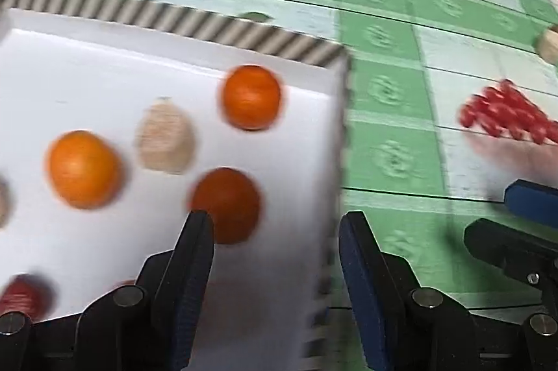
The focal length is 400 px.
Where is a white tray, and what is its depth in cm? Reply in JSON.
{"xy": [39, 74], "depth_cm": 20.8}
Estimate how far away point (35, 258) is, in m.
0.149
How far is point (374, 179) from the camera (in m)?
0.200
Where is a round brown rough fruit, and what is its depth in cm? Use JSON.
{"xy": [227, 194], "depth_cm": 15.2}
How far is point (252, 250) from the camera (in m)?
0.167
